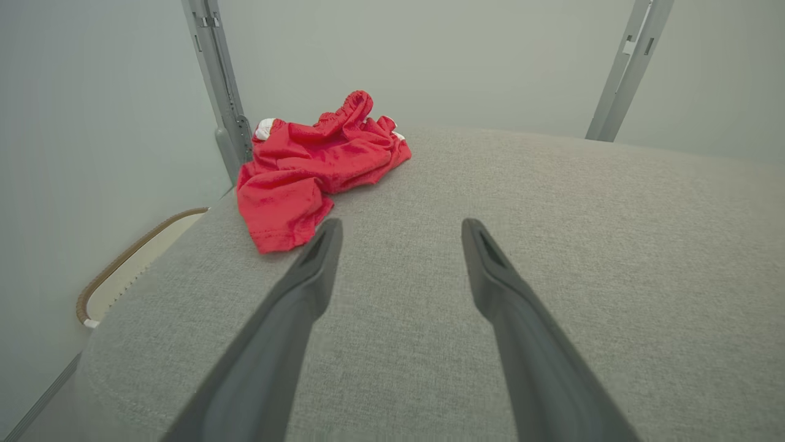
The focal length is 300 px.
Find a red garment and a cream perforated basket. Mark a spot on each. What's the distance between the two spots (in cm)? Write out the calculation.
Red garment: at (279, 203), depth ≈ 27.7 cm
Cream perforated basket: at (113, 281), depth ≈ 49.6 cm
Offset in the image plane ≈ 39.8 cm
Depth offset = 49.6 - 27.7 = 21.9 cm
Straight-line distance = sqrt(offset in the image plane^2 + depth offset^2) = sqrt(39.8^2 + 21.9^2) = 45.4 cm
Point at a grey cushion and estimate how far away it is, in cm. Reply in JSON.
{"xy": [636, 229], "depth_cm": 27.5}
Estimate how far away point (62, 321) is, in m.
0.424
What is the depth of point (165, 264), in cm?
26.4
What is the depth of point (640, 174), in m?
0.360
